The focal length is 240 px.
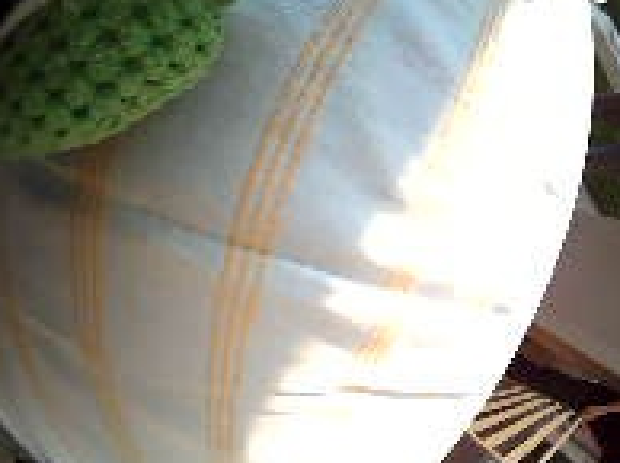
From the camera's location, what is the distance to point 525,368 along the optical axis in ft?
3.766

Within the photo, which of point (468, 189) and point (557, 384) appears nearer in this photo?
point (468, 189)

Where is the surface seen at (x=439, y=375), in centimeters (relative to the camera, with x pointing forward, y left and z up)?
(12.2, -7.7, -9.2)

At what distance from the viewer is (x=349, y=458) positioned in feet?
0.412

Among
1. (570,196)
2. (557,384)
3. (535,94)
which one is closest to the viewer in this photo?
(535,94)

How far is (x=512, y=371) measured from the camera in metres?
1.236

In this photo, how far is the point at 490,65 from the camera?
0.272 feet

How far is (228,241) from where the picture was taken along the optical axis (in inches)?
3.22

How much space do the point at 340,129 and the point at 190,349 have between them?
0.100m

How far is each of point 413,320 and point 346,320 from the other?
0.120 feet

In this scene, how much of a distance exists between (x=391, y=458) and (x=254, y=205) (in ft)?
0.702

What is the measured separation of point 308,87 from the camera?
0.075 meters

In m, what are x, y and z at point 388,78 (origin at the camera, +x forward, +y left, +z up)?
(0.078, -0.026, 0.058)

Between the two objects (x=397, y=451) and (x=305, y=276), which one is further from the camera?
(x=397, y=451)

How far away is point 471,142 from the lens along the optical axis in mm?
91

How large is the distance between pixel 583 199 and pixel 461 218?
2389mm

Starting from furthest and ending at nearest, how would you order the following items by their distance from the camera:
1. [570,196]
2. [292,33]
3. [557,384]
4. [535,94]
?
1. [557,384]
2. [570,196]
3. [535,94]
4. [292,33]

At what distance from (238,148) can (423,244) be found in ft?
0.270

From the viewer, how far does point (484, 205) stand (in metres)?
0.100

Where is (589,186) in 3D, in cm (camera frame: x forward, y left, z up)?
(112.7, -231.7, 43.0)

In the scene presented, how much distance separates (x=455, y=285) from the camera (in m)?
0.108

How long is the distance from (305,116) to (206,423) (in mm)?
142

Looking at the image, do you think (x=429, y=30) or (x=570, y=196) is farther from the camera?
(x=570, y=196)
